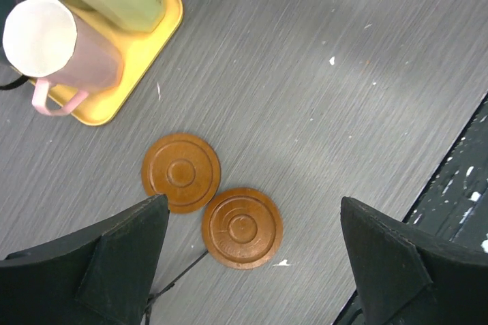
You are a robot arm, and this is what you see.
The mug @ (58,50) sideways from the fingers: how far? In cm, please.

left: 21 centimetres

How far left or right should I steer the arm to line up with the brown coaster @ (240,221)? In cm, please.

left: 2 centimetres

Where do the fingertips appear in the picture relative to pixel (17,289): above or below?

above

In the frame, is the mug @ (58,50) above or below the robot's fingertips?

above

